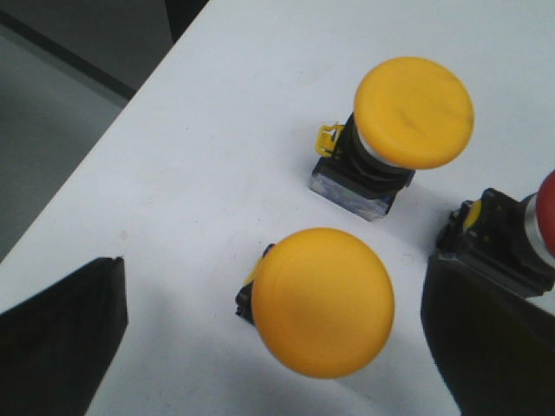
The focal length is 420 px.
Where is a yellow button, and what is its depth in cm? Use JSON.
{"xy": [413, 106], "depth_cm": 13.3}
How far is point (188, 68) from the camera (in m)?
0.213
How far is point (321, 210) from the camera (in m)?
0.198
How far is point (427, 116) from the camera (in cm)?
13.2
